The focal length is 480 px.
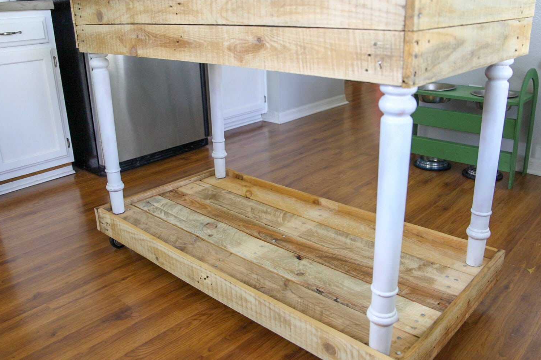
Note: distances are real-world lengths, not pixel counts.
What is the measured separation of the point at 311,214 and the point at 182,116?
1.34 metres

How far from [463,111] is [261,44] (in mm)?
1871

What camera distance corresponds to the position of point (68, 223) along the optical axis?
2.03m

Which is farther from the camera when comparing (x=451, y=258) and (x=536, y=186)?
(x=536, y=186)

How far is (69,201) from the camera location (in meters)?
2.25

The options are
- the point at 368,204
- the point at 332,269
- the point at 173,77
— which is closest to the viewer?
the point at 332,269

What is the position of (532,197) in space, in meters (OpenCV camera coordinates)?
(1.18, 0.08, 2.17)

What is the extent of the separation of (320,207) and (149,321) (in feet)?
2.49

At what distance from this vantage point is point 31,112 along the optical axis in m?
2.36

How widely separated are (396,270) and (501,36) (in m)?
0.62

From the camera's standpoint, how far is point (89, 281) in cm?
161

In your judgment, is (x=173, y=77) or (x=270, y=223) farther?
(x=173, y=77)

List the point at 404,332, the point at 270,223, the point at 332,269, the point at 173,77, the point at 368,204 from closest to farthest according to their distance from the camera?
the point at 404,332 → the point at 332,269 → the point at 270,223 → the point at 368,204 → the point at 173,77

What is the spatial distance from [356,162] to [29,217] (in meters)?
1.68

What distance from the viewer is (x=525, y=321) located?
1.38 metres

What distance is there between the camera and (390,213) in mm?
940

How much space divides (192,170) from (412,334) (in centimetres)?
170

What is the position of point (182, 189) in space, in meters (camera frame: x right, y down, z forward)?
(-0.39, 0.04, 2.07)

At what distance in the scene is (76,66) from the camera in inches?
97.1

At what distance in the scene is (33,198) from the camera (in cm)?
229

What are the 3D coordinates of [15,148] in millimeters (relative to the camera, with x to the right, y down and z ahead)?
(-1267, -154, 2328)

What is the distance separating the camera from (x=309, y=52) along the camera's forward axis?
948 mm

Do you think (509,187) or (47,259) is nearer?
(47,259)
